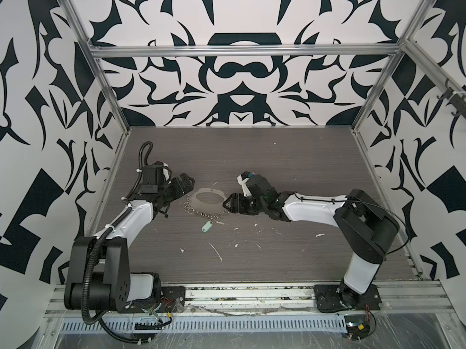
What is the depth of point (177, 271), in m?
0.819
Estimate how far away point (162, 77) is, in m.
1.052
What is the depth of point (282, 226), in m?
0.909
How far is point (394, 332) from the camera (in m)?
0.702
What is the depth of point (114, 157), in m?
1.178
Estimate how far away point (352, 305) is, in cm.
66.5
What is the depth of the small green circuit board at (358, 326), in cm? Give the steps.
True size ≈ 6.9 cm
Edge pixels: (346, 328), (369, 324)
Size in pixels = √((369 − 346)² + (328 − 324)²) = 23 px
Focal length ≈ 240 px
Distance from the camera = focal length × true size / size in pixels = 240 × 6.9 / 23 = 72.0 cm
